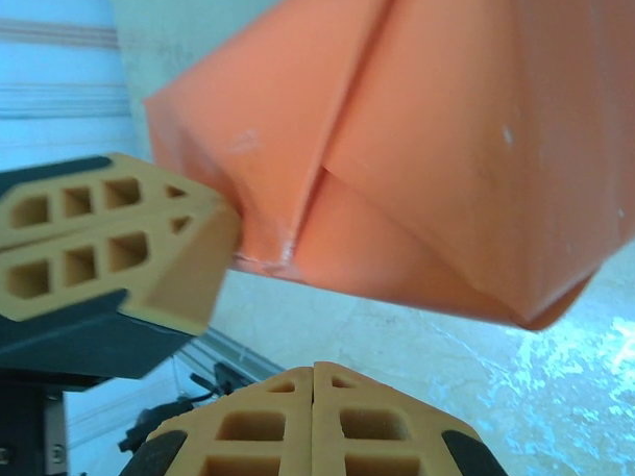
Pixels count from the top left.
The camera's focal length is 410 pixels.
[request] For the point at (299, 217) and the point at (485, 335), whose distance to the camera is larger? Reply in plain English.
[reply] The point at (485, 335) is deeper.
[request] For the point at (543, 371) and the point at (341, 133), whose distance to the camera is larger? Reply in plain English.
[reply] The point at (543, 371) is deeper.
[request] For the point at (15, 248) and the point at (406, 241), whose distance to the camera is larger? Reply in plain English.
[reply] The point at (15, 248) is deeper.
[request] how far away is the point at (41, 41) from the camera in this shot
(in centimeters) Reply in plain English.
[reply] Its depth is about 59 centimeters.
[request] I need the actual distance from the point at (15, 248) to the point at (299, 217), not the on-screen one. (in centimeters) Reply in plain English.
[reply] The distance is about 7 centimeters.
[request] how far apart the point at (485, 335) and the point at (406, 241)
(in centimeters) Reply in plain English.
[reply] I get 19 centimeters.
